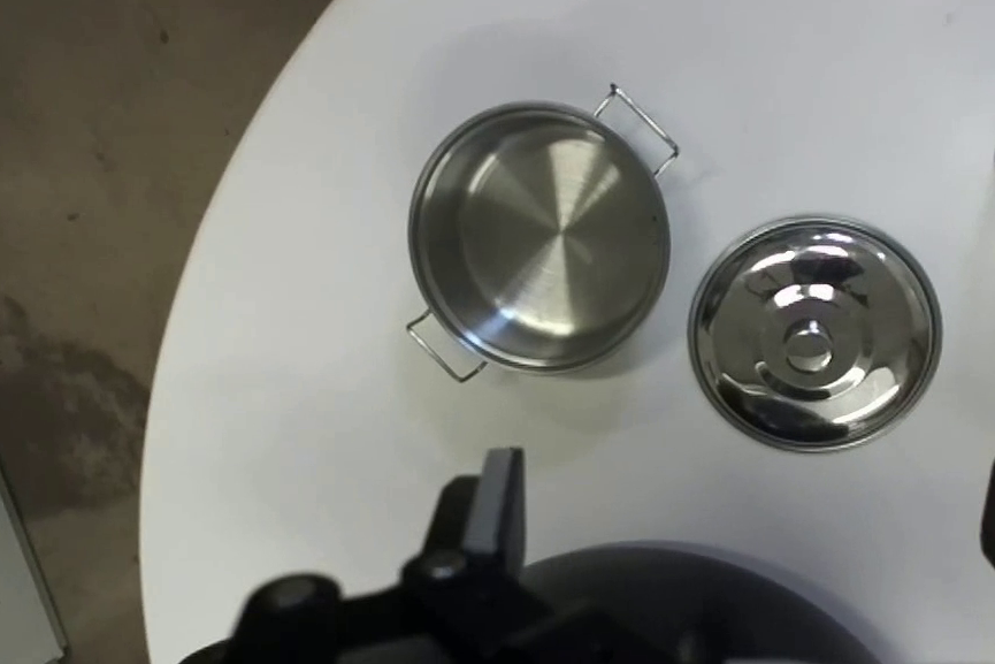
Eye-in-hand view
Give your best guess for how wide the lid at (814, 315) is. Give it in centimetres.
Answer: Roughly 9.5 cm.
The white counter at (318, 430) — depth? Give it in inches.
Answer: Estimated at 16.1 in.
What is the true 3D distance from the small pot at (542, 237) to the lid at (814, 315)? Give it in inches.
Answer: Around 4.5 in.
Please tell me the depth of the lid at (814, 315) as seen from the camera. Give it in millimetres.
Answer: Roughly 325 mm from the viewpoint.
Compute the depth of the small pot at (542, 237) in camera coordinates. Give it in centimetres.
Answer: The depth is 34.6 cm.
